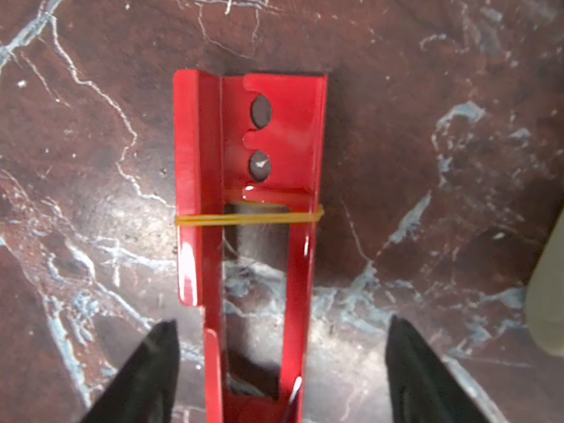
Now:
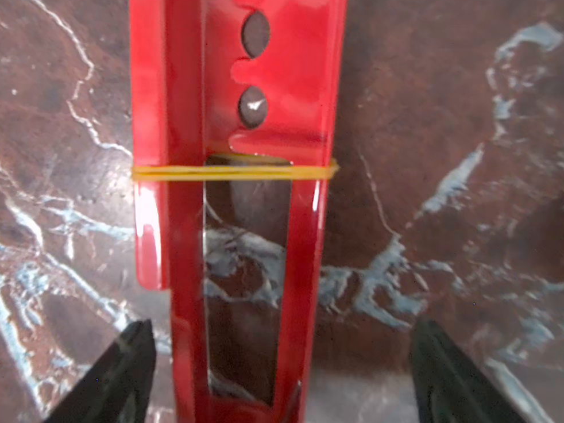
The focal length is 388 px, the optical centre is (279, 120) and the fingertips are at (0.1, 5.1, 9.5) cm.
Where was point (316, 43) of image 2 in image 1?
[306, 119]
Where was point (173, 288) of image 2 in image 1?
[205, 306]
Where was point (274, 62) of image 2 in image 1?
[275, 133]
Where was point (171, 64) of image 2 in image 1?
[201, 139]
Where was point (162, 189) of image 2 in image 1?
[197, 231]
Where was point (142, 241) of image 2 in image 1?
[182, 271]
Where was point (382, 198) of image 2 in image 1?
[358, 233]
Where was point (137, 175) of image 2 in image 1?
[179, 221]
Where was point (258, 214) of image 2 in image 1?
[264, 247]
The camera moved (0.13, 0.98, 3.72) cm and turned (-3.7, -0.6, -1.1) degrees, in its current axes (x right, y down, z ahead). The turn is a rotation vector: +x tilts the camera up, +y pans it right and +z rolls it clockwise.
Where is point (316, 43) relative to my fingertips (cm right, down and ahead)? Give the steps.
Match in image 1: (306, 119)
Lens distortion: small, but non-square pixels can throw off triangulation
Depth ≈ 9.9 cm
Right of the camera ≈ 0.9 cm
Down from the camera ≈ -1.8 cm
Offset = (right, down, depth) - fingertips = (0.9, -1.8, 9.9) - (0.1, 5.1, 9.5) = (0.8, -6.9, 0.4) cm
Would closing now pinch that exact spot? no
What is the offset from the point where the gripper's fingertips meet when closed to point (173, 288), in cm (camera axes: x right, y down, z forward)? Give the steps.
Match in image 1: (205, 306)
Lens distortion: small
Without the rotation = (205, 306) rotated by (3.7, 0.6, 1.1) degrees = (208, 274)
Parallax in x = 208 - 173 = 35 px
Pixels from centre = 208 - 279 = -71 px
Depth = (focal length * move right - pixels from centre * move ahead) / parallax = (388 * 0.13 - (-71) * 3.72) / 35 = (50.44 - (-264.12)) / 35 = 314.56 / 35 = 9.0 cm
Right of the camera ≈ -2.5 cm
Down from the camera ≈ 3.6 cm
Offset = (right, down, depth) - fingertips = (-2.5, 3.6, 9.0) - (0.1, 5.1, 9.5) = (-2.6, -1.5, -0.5) cm
Would closing now pinch that exact spot? maybe
